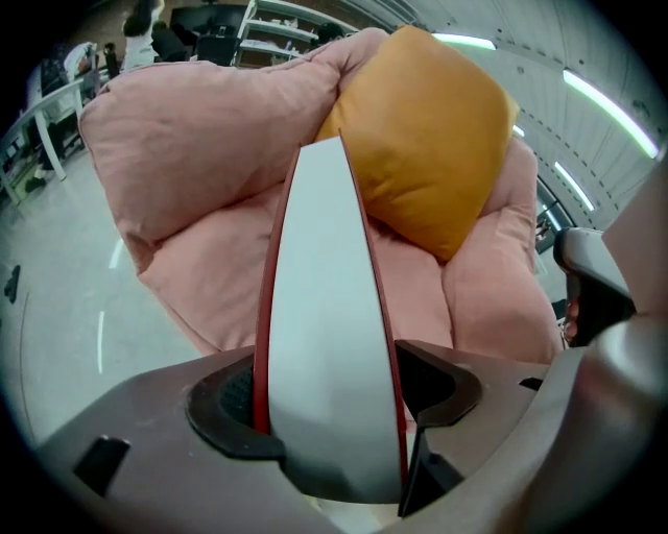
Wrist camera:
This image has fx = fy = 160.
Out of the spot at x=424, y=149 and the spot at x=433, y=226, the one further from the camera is the spot at x=433, y=226.
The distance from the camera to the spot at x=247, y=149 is 13 cm.
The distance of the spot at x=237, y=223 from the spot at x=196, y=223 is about 4 cm.
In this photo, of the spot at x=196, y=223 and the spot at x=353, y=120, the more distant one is the spot at x=353, y=120.
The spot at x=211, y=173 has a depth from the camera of 11 cm.
